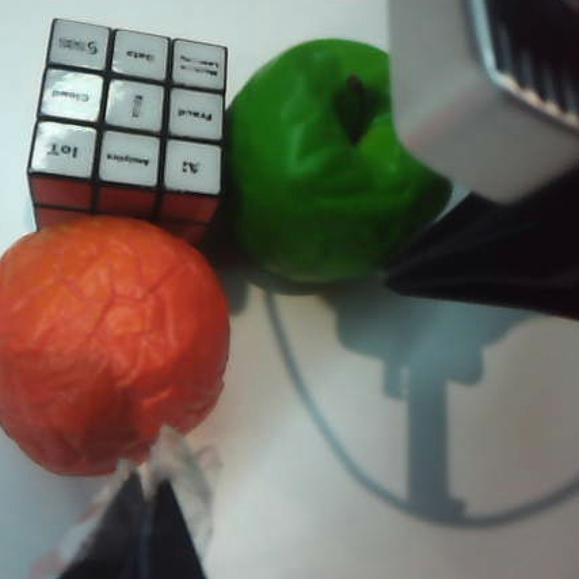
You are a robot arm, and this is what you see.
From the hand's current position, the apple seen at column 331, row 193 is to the right.
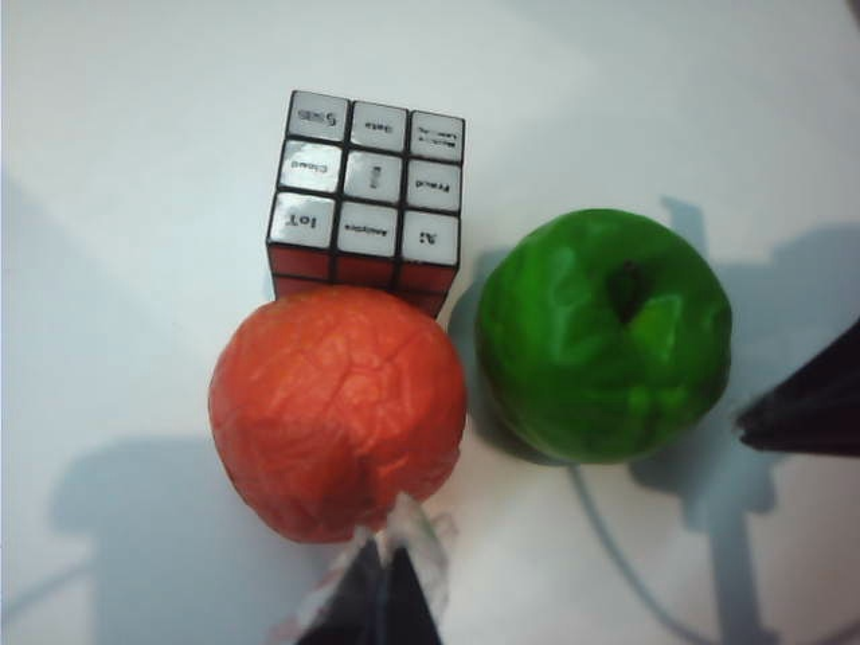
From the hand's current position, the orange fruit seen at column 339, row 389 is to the left.
